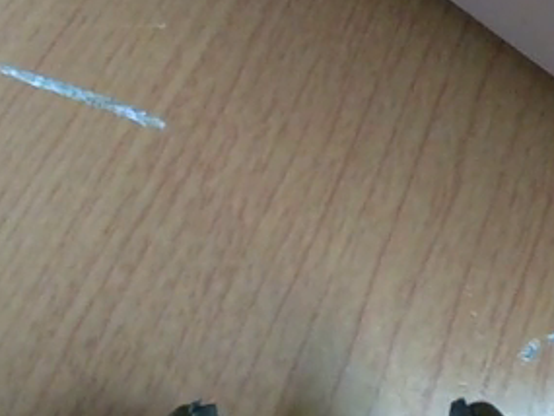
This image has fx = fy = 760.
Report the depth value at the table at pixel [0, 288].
9.9 cm.
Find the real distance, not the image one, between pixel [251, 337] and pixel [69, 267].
2.6 cm.
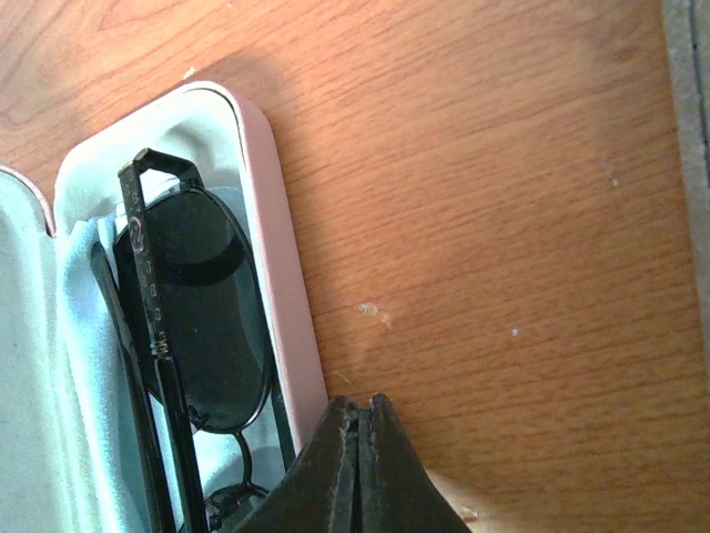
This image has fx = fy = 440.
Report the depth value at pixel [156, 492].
9.4 cm.
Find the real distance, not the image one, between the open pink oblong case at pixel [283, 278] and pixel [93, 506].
7.4 cm.
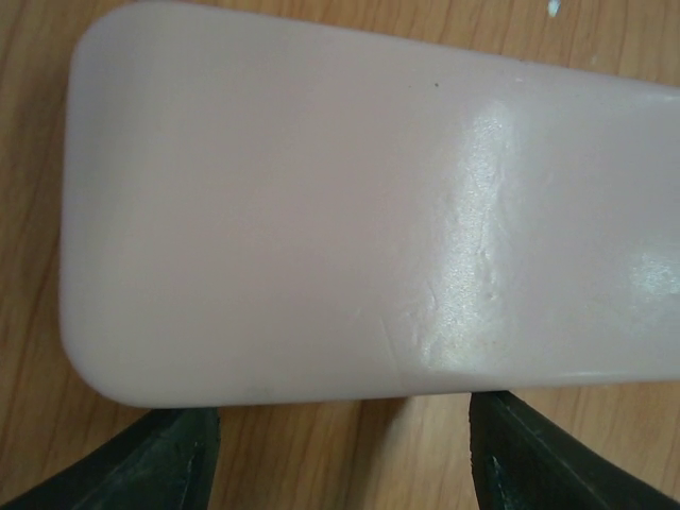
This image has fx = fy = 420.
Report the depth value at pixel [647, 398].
13.1 cm.
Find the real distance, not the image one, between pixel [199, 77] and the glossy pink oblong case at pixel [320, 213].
3.0 cm.
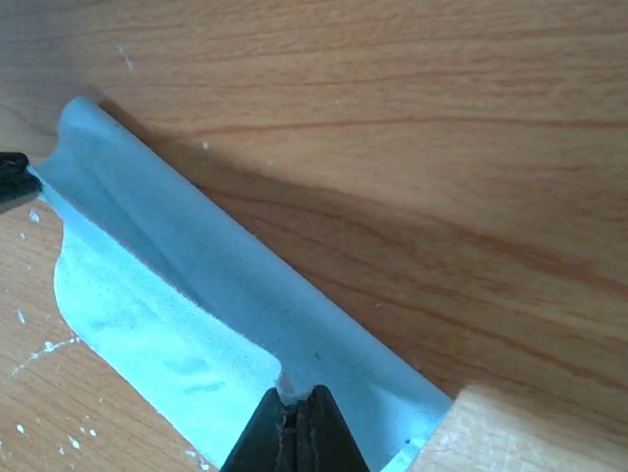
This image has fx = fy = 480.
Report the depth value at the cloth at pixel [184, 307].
13.9 cm.
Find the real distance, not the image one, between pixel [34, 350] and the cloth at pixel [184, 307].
9.6 cm.
